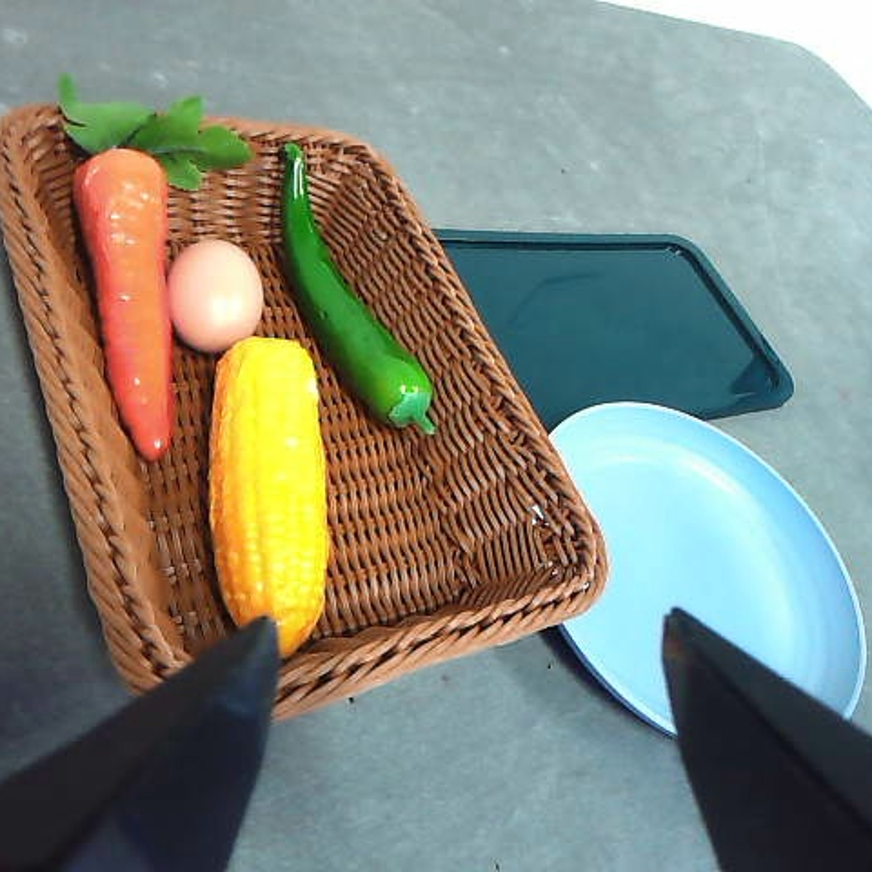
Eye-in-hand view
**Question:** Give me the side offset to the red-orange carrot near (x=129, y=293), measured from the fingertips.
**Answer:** left: 5.8 inches

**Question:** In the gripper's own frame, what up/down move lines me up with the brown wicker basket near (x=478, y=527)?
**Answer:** down: 4.0 inches

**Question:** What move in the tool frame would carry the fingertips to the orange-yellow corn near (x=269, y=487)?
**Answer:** left: 3.1 inches, down: 2.2 inches, forward: 7.1 inches

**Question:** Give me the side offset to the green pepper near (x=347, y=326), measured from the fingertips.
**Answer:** left: 2.5 inches

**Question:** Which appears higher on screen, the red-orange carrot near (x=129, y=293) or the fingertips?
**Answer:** the red-orange carrot near (x=129, y=293)

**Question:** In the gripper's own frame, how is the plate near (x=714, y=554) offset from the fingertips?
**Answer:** right: 5.3 inches, down: 6.0 inches, forward: 12.0 inches

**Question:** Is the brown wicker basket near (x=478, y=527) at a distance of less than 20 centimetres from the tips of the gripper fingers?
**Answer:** no

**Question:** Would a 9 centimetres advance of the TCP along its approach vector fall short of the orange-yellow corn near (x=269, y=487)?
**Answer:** yes

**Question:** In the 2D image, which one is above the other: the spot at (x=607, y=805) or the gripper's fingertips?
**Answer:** the gripper's fingertips

